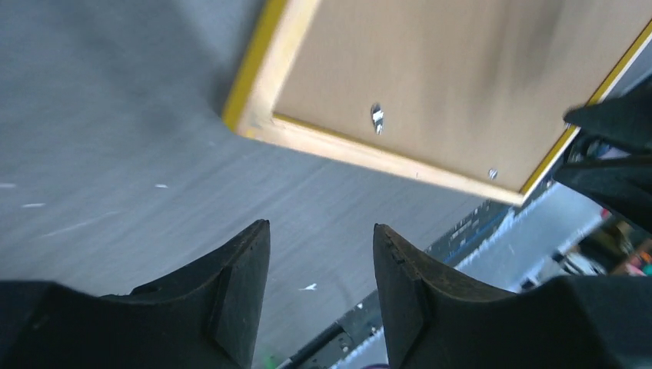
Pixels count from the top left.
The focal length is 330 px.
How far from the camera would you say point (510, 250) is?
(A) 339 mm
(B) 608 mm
B
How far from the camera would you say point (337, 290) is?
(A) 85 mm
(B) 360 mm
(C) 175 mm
B
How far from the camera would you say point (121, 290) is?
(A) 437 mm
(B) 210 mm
B
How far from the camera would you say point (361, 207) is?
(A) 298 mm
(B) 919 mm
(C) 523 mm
A
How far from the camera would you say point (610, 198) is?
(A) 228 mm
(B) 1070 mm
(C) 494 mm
A
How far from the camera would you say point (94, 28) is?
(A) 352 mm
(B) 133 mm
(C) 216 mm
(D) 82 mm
B
